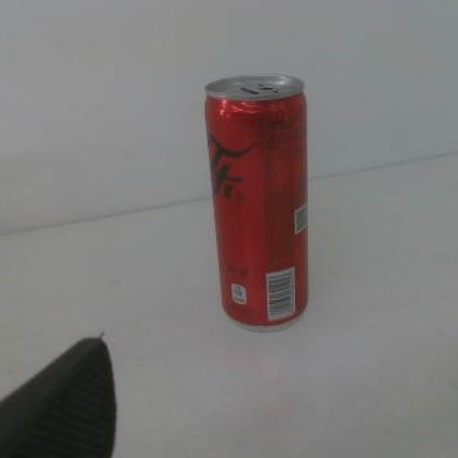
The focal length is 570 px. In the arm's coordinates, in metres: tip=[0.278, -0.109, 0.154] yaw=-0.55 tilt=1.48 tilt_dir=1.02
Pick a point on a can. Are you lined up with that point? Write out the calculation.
Can: at (257, 202)
Where the gripper would land if it went straight down: below the picture
Error right in the picture: about -0.009 m
Error up in the picture: about 0.187 m
Picture right, in the arm's axes = (cos(yaw), sin(yaw)) = (cos(-0.55), sin(-0.55)) = (0.853, -0.523)
Picture up, in the arm's axes = (-sin(yaw), cos(yaw)) = (0.523, 0.853)
Move = error right * picture right + error up * picture up = -0.009 * (0.853, -0.523) + 0.187 * (0.523, 0.853) = (0.090, 0.164) m
Goal = tip + move = (0.278, -0.109) + (0.090, 0.164) = (0.368, 0.055) m
Length of the move = sqrt(0.090^2 + 0.164^2) = 0.187 m
Lined up (within 0.02 m)? 0.187 >= 0.02, so no
